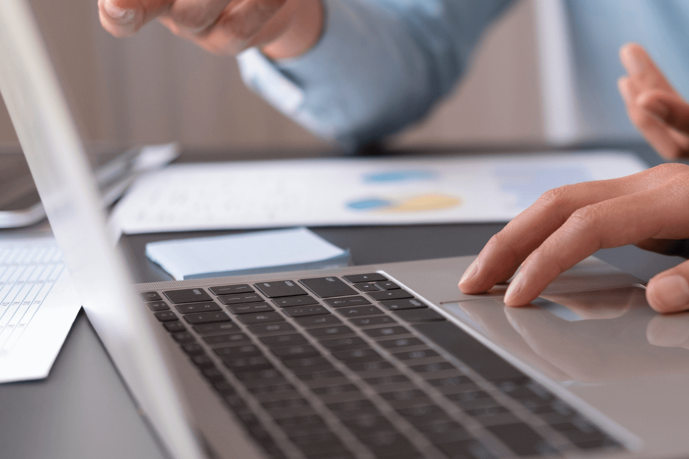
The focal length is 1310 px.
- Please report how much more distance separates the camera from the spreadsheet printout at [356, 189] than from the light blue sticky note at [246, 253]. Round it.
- about 13 cm
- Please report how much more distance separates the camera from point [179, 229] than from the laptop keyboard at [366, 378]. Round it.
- about 21 cm
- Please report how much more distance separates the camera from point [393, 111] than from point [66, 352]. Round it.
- about 38 cm
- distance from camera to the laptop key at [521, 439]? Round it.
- about 38 cm
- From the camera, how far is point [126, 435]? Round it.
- about 42 cm
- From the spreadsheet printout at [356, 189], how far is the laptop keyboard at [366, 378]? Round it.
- about 29 cm
